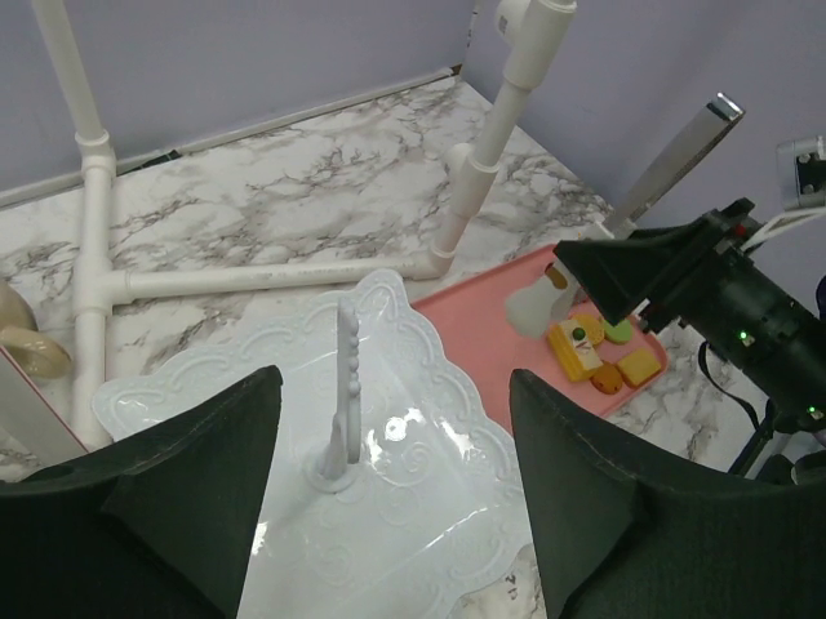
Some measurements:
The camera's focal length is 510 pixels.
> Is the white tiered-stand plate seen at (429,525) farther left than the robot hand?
no
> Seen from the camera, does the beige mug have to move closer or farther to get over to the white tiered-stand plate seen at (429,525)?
closer
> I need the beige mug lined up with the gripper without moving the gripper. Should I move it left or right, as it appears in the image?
right
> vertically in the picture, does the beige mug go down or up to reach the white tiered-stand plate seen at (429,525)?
down
